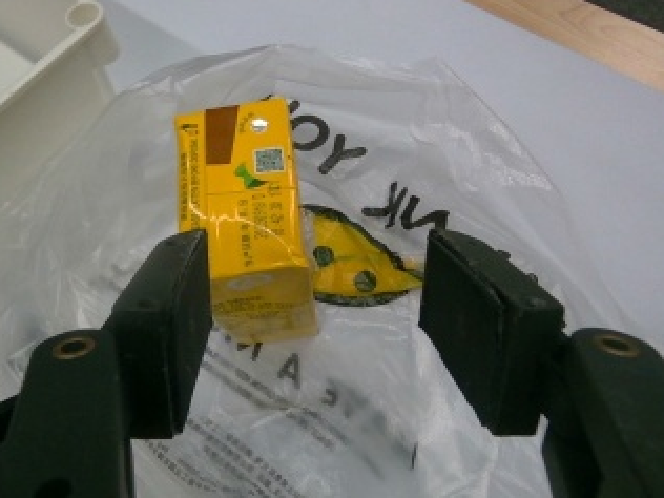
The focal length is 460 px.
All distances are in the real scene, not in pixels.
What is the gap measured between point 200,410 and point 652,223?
256 mm

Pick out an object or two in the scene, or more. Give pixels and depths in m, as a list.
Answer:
- carton [246,209]: 0.142 m

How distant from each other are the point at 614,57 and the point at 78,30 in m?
0.337

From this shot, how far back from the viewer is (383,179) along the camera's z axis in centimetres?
26.1

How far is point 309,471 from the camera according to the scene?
0.209m

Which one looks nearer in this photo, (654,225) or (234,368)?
(234,368)

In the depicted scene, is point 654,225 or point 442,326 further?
point 654,225

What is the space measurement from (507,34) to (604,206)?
5.17 inches

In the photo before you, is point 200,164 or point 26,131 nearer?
point 200,164

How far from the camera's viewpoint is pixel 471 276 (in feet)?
0.282

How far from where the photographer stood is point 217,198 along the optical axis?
14.3 cm

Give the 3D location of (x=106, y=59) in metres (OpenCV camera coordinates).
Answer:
(-0.118, -0.099, 0.228)

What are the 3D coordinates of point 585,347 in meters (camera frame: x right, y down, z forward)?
(0.037, 0.015, 0.071)

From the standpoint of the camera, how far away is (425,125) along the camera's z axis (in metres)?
0.222

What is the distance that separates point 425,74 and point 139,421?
0.198 m

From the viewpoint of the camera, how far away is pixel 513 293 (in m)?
0.078

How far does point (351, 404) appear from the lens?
22.0cm

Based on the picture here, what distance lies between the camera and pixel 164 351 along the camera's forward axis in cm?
7.0
